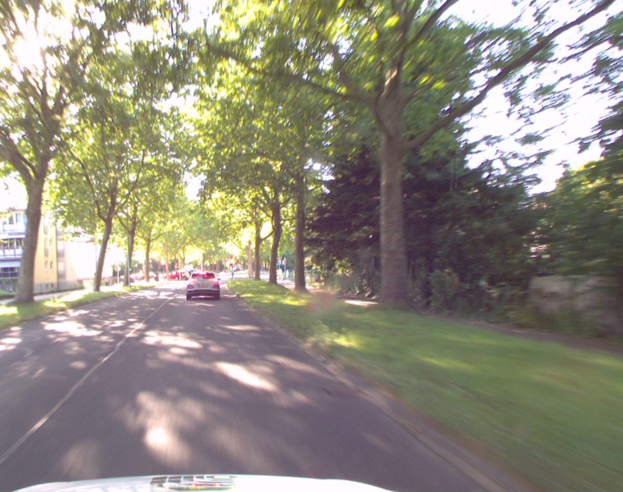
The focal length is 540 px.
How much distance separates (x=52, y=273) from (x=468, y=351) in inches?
2447

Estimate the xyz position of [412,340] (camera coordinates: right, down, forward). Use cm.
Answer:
(161, 165, 1000)

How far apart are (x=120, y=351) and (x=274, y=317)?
268 inches

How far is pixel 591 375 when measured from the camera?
7006 millimetres

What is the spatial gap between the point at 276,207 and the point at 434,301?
74.8ft

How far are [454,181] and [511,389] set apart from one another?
21.5m

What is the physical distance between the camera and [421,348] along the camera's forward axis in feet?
29.7

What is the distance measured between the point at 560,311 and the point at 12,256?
172 ft

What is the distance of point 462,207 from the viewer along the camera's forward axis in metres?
24.9

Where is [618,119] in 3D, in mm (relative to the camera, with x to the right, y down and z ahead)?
(7873, -3322, 17012)

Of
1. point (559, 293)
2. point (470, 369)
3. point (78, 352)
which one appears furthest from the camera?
point (559, 293)

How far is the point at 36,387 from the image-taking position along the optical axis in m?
6.39

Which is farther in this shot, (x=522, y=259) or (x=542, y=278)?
(x=522, y=259)

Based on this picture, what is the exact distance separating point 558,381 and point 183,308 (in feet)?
53.3

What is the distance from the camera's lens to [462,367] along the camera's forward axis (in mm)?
7339

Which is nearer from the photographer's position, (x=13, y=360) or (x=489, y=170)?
(x=13, y=360)

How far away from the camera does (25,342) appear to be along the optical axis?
408 inches

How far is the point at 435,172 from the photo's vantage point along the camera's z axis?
26.5m

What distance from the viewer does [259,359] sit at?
9.01 m

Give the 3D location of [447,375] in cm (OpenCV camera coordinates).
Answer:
(154, 157, 700)

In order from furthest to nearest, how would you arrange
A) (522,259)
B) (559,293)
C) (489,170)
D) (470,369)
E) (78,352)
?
(489,170), (522,259), (559,293), (78,352), (470,369)

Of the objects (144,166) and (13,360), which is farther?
(144,166)

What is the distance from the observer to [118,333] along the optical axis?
12.3 meters
